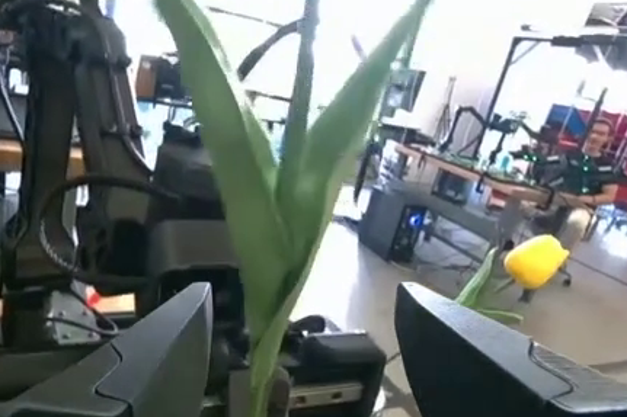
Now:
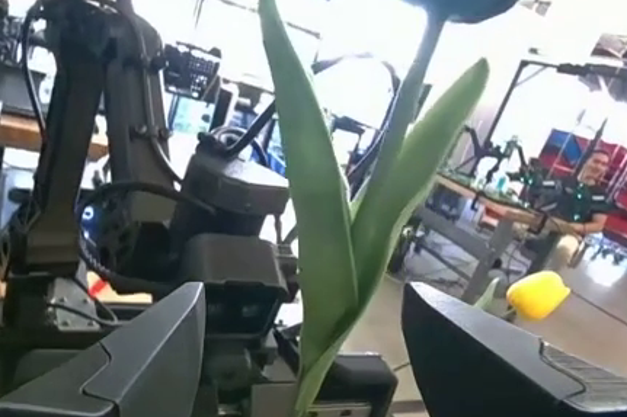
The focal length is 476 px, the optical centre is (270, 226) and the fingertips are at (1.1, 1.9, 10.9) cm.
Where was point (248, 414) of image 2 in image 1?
[227, 405]
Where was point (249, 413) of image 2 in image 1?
[228, 403]
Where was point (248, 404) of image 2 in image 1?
[227, 394]
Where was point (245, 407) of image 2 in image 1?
[225, 397]
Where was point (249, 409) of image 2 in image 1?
[228, 398]
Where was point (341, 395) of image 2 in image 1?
[330, 377]
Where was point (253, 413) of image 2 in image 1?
[231, 403]
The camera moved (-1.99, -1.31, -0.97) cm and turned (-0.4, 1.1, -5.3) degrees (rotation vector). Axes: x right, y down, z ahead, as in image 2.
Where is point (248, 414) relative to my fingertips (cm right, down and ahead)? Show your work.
Same point in image 1: (227, 405)
Lens distortion: small
With the camera's turn undone = (227, 405) rotated by (0.4, -1.1, 5.3) degrees = (202, 396)
Shift in x = 202 - 248 = -46 px
Pixels from centre = 202 - 270 = -68 px
Depth = (focal length * move right - pixels from centre * move ahead) / shift = (476 * (-1.99) - (-68) * (-0.97)) / (-46) = (-947.24 - 65.96) / (-46) = -1013.2 / (-46) = 22.0 cm
Right of the camera = (x - centre x) * depth / focal length = (248 - 270) * 22.0 / 476 = -1.0 cm
Down from the camera = (y - centre y) * depth / focal length = (414 - 226) * 22.0 / 476 = 8.7 cm
From the fingertips = (right, down, depth) - fingertips = (-1.0, 8.7, 22.0) - (1.1, 1.9, 10.9) = (-2.1, 6.8, 11.1) cm
Would closing now pinch that exact spot? no
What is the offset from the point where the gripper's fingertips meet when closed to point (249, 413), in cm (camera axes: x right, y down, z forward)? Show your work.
Same point in image 1: (228, 403)
Lens distortion: small
With the camera's turn undone = (228, 403) rotated by (0.4, -1.1, 5.3) degrees = (203, 395)
Shift in x = 203 - 249 = -46 px
Pixels from centre = 203 - 270 = -67 px
Depth = (focal length * move right - pixels from centre * move ahead) / shift = (476 * (-1.99) - (-67) * (-0.97)) / (-46) = (-947.24 - 64.99) / (-46) = -1012.23 / (-46) = 22.0 cm
Right of the camera = (x - centre x) * depth / focal length = (249 - 270) * 22.0 / 476 = -1.0 cm
Down from the camera = (y - centre y) * depth / focal length = (413 - 226) * 22.0 / 476 = 8.6 cm
From the fingertips = (right, down, depth) - fingertips = (-1.0, 8.6, 22.0) - (1.1, 1.9, 10.9) = (-2.1, 6.7, 11.1) cm
Would closing now pinch that exact spot? no
